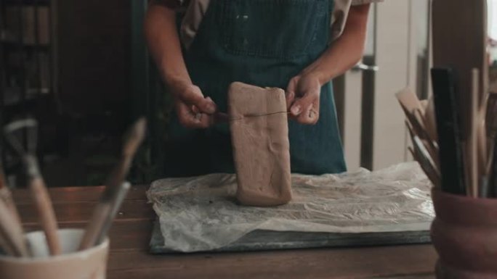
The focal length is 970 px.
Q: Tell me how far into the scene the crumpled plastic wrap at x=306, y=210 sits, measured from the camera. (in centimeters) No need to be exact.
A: about 174 cm
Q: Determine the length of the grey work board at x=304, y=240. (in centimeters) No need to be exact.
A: about 46 cm
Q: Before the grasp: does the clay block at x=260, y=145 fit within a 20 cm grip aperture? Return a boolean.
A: true
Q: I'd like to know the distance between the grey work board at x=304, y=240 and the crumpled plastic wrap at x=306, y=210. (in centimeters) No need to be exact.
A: about 17 cm
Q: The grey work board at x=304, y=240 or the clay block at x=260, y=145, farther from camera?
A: the clay block
